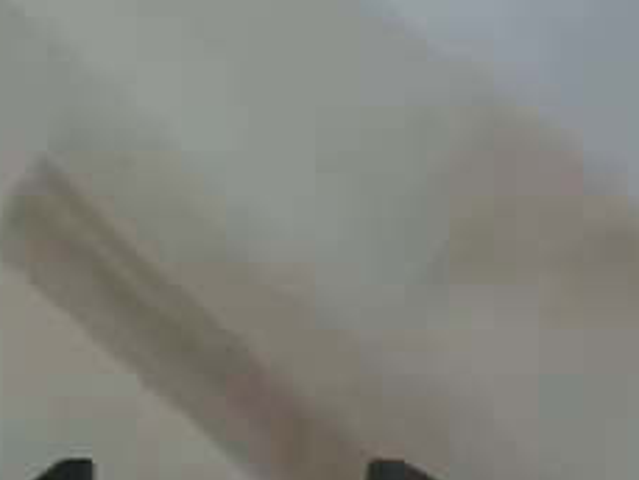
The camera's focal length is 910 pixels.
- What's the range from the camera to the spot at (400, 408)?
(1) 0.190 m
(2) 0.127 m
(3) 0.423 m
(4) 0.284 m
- (1) 0.190 m
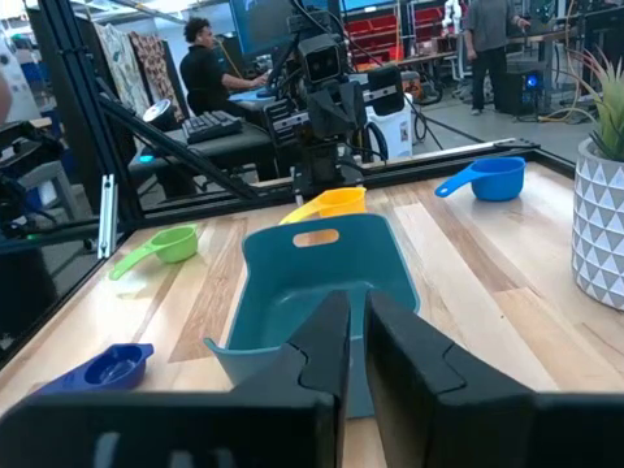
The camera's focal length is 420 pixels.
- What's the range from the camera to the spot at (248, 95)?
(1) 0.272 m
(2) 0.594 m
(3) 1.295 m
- (3) 1.295 m
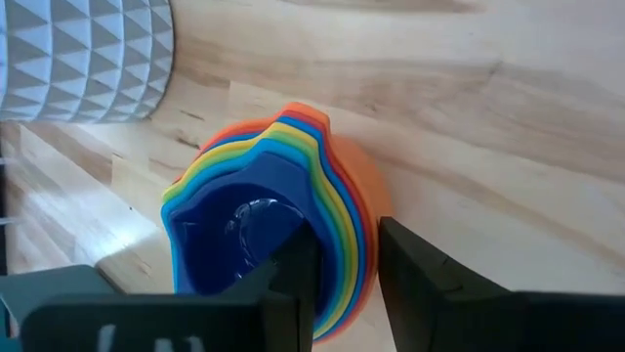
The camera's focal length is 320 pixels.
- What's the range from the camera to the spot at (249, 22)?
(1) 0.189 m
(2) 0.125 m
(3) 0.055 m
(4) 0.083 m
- (1) 0.189 m
